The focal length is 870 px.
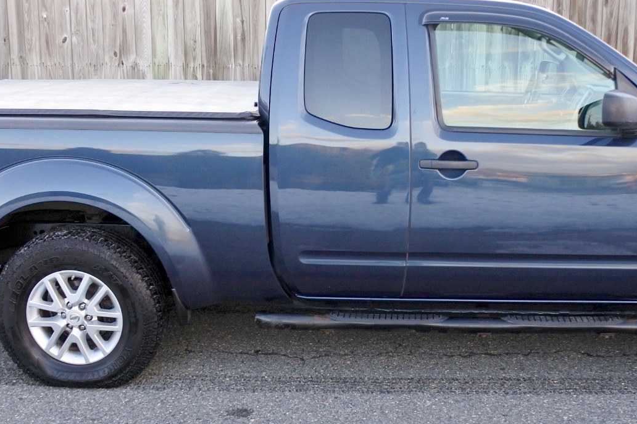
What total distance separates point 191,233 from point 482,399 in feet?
5.32

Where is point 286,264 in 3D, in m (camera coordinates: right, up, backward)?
(-0.16, -0.26, -4.28)

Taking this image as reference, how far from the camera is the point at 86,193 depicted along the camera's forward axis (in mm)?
4226

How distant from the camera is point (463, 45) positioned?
13.6ft

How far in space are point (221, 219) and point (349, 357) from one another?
44.2 inches

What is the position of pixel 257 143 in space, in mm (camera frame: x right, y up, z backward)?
(-286, 325, -4127)

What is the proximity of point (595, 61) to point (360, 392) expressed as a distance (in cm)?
198

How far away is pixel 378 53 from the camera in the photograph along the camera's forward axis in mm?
4182

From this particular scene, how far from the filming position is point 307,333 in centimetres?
515

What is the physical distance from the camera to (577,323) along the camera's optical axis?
4.11m

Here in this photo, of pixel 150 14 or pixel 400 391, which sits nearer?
pixel 400 391

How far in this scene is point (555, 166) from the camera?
13.1 feet

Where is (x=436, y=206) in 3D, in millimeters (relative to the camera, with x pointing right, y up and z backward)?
(558, 28, -4073)

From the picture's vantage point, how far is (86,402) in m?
4.27

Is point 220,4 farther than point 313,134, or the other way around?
point 220,4

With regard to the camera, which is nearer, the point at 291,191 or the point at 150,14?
the point at 291,191

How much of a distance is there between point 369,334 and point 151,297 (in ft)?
4.59

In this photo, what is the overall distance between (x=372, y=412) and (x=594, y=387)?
114 centimetres

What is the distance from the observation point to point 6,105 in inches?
175

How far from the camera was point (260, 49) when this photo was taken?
8.12 metres

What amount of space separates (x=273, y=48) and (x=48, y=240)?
1.44 meters
